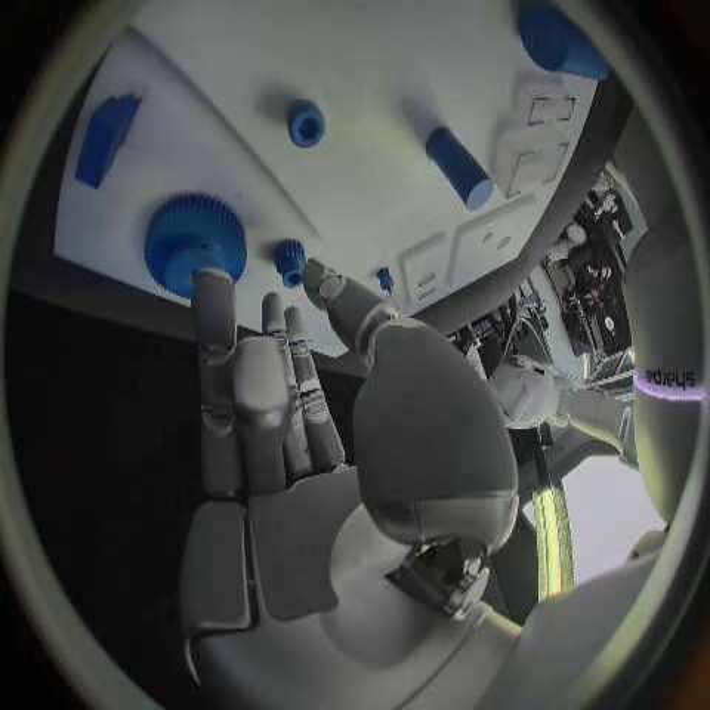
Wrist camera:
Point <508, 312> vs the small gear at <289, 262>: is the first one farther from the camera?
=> Yes.
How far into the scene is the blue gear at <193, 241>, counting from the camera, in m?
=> Looks like 0.076 m.
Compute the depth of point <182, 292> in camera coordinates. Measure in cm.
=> About 9.2 cm.
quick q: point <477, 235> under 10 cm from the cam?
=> No.
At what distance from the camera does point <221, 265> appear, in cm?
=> Depth: 9.3 cm.
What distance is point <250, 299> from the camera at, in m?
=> Roughly 0.158 m from the viewpoint.
